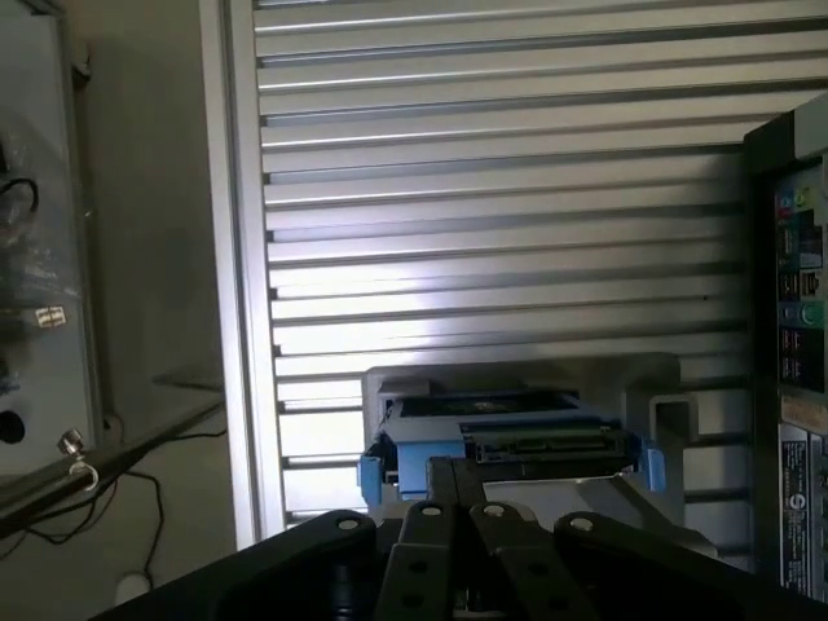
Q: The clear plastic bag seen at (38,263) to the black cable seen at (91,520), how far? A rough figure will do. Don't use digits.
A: Six hundred forty-one millimetres
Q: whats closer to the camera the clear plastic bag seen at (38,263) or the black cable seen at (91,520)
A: The clear plastic bag
